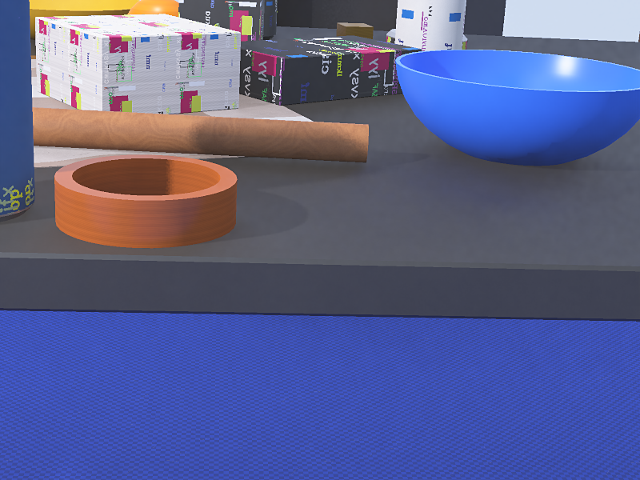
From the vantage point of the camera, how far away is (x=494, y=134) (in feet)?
2.274

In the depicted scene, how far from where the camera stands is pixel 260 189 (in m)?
0.638

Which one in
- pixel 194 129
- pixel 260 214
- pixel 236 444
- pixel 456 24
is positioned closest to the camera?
pixel 260 214

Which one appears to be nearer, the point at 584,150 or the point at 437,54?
the point at 584,150

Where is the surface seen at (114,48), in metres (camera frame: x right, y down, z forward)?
(-0.150, -0.139, 0.785)

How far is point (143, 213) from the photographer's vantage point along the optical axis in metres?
0.518

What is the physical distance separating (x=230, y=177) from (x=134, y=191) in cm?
6.5

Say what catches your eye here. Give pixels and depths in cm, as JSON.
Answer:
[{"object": "bowl", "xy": [520, 111], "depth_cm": 67.4}]

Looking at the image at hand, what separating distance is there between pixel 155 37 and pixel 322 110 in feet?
0.501

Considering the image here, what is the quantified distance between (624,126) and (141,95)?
35.0cm

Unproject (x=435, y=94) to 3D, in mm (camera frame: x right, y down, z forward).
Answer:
(75, -95, 700)

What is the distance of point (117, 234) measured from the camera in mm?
521

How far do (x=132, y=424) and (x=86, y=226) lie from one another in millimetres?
1452

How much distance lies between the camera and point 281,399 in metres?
2.046

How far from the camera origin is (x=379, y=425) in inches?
77.47

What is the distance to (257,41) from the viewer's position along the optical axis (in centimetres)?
96.3

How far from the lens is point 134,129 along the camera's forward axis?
0.692 m

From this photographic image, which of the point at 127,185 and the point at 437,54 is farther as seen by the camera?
the point at 437,54
